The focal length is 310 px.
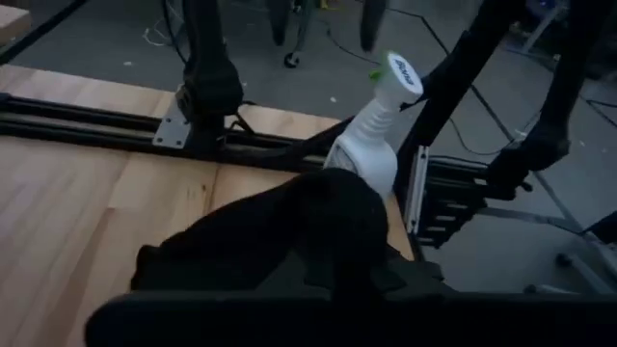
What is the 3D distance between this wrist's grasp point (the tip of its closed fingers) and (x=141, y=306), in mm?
80

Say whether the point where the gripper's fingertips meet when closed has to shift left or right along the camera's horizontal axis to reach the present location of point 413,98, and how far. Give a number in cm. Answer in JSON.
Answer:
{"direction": "right", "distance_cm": 11.4}

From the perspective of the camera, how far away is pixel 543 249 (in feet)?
5.897

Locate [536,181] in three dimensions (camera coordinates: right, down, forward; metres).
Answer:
(1.668, 0.038, 2.284)

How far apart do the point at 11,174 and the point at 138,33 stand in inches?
94.09

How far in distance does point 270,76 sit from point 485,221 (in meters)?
1.753

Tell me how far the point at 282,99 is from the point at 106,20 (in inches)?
60.93

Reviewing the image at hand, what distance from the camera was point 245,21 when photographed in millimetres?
2888

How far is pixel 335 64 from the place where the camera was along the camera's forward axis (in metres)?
2.728

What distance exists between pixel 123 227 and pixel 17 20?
0.553 metres

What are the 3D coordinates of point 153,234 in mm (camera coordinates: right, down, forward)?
(-217, 80, 429)

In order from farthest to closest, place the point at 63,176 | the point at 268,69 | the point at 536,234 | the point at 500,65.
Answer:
the point at 500,65 > the point at 268,69 > the point at 536,234 > the point at 63,176

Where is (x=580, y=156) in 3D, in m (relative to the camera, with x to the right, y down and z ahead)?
(2.369, -0.174, 2.706)

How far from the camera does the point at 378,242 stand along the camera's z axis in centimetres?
8.3

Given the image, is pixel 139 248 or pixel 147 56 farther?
pixel 147 56

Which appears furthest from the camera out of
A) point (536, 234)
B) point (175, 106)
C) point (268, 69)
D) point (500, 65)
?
point (500, 65)

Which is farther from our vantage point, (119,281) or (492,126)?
(492,126)

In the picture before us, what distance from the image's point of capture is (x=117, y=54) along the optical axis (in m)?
2.117

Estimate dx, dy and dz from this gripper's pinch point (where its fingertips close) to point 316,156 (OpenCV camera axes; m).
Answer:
(0.001, -0.056, 0.476)

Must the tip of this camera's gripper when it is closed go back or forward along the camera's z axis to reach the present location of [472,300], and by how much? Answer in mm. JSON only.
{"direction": "back", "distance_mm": 74}

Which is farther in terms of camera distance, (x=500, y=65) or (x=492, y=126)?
(x=500, y=65)

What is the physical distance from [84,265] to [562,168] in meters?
3.154

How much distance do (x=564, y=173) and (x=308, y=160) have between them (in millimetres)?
2770

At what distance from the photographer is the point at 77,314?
1.130 ft

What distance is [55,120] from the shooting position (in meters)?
0.518

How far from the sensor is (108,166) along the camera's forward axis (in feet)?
1.601

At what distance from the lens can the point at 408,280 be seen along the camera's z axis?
6.3 centimetres
